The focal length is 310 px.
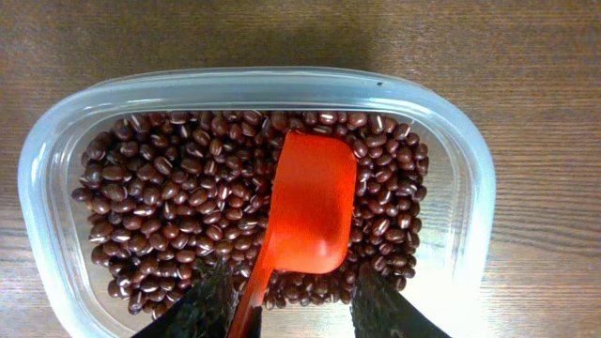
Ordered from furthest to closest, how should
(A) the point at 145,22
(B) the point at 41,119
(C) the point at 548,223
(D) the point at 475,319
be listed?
(D) the point at 475,319, (C) the point at 548,223, (A) the point at 145,22, (B) the point at 41,119

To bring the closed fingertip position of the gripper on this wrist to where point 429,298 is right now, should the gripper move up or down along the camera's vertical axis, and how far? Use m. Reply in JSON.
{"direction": "down", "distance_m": 0.051}

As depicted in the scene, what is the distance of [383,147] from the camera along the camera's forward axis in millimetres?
121

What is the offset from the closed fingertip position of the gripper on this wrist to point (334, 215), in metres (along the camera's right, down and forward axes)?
(0.013, -0.019, 0.008)

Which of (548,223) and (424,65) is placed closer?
(424,65)

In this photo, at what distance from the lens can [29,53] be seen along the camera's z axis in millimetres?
160

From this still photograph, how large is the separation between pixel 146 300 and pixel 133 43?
0.127 m

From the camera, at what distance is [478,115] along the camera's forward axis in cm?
16.6

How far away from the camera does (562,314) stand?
0.665ft

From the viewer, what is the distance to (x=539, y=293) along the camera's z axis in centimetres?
19.8

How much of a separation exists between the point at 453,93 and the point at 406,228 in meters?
0.083

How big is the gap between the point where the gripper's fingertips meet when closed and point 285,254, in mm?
10

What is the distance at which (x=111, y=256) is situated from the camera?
12.5cm

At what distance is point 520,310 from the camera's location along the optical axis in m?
0.202

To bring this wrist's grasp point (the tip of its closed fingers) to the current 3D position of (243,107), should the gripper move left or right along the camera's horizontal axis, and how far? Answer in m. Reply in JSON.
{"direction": "left", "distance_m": 0.018}

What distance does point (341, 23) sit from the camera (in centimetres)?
15.4

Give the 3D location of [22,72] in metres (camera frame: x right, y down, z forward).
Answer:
(-0.148, -0.051, 0.163)

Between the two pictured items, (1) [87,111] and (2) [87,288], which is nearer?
(1) [87,111]

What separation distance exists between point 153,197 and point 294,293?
7.4 cm

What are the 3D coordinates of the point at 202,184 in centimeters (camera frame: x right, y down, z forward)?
(-3.8, 0.7, 12.1)

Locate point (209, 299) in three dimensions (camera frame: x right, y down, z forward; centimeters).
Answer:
(-2.1, 3.1, 7.1)

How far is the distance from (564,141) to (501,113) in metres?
0.041

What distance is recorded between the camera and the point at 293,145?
109 mm

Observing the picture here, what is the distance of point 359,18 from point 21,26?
0.572 feet

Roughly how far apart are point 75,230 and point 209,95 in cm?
7.5

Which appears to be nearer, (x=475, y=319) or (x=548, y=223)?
(x=548, y=223)

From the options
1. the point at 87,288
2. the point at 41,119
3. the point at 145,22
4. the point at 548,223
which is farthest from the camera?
the point at 548,223
